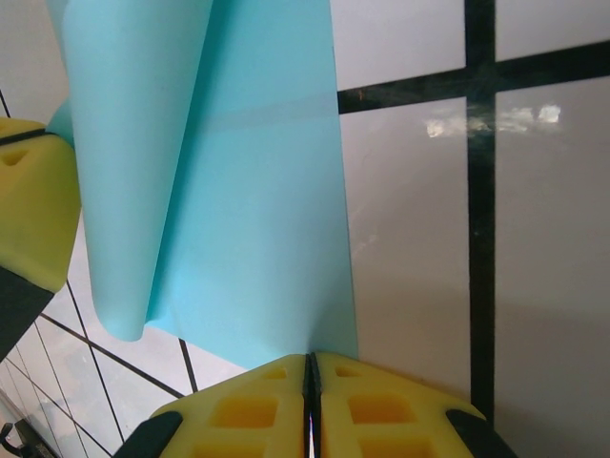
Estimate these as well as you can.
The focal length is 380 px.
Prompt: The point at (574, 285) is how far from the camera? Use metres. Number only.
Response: 0.054

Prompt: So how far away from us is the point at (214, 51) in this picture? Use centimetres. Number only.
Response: 8.1

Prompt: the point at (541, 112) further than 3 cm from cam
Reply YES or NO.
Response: YES.

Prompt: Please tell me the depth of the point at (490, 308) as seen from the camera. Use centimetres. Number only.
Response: 6.2

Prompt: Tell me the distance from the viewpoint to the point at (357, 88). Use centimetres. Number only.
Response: 6.4

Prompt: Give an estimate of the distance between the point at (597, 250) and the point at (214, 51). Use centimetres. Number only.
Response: 7.8

